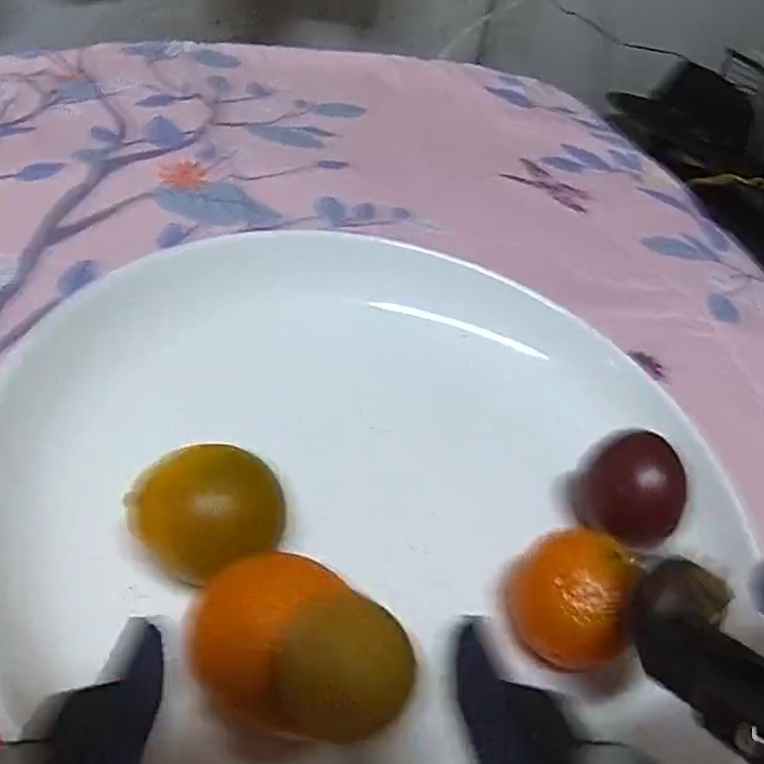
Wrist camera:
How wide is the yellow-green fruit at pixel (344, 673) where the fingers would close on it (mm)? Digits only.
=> 29
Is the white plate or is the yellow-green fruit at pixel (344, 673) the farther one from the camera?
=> white plate
